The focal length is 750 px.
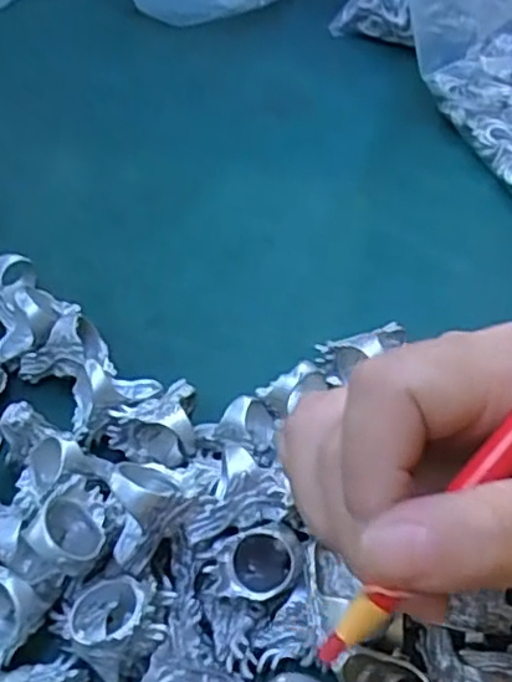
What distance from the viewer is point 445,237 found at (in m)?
0.364

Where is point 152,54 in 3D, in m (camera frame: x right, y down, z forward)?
(-0.064, -0.180, 0.484)

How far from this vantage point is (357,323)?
1.102 feet

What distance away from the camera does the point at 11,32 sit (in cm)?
50.9

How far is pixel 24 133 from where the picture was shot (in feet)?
1.482

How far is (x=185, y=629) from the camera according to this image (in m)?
0.246

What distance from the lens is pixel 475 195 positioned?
0.376m

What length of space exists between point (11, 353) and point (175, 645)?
0.160 m

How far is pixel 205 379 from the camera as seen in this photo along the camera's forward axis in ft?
1.095

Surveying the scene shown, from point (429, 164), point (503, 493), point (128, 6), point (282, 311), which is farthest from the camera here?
point (128, 6)

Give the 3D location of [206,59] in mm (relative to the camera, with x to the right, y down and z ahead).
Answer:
(-29, -172, 467)

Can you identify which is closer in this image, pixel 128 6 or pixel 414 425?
pixel 414 425

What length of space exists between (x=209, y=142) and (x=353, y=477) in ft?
0.984

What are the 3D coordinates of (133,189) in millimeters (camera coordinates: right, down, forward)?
(-66, -82, 414)

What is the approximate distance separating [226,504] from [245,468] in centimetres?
1.4

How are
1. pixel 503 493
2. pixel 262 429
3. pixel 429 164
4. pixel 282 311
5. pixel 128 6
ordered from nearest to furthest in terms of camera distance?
1. pixel 503 493
2. pixel 262 429
3. pixel 282 311
4. pixel 429 164
5. pixel 128 6

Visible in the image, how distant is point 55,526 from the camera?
0.866ft

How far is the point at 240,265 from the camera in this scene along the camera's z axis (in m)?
0.371

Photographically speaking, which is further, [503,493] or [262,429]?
[262,429]

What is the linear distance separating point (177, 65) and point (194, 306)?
7.47 inches

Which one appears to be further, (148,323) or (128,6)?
(128,6)

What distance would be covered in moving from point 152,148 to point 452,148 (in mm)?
166

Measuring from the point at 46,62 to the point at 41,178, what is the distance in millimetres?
107
